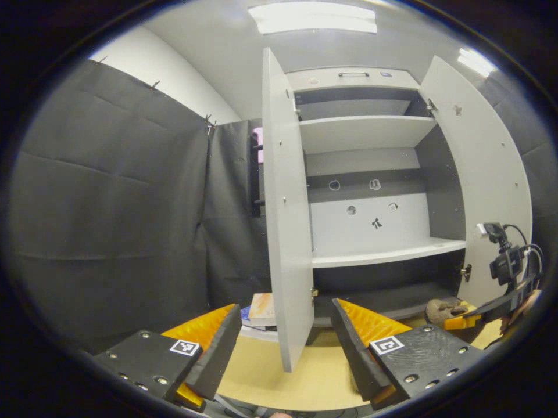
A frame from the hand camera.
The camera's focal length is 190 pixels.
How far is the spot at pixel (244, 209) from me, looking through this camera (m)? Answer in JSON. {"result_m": 1.148}
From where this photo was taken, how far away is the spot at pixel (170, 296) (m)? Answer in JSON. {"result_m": 0.803}
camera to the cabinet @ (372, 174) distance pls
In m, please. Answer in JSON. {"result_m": 0.706}
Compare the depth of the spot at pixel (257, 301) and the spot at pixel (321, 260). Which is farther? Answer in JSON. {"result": "spot at pixel (257, 301)"}
